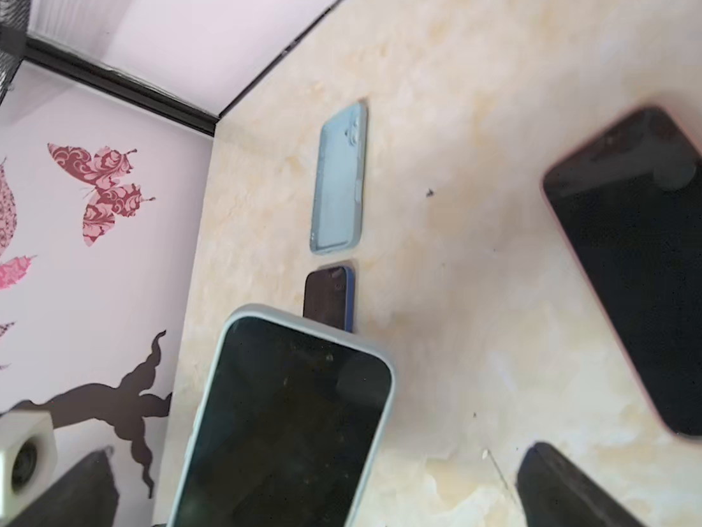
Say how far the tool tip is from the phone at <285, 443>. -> 88 mm.
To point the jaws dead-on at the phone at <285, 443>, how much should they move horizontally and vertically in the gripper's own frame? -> 11 mm to the left / 66 mm down.
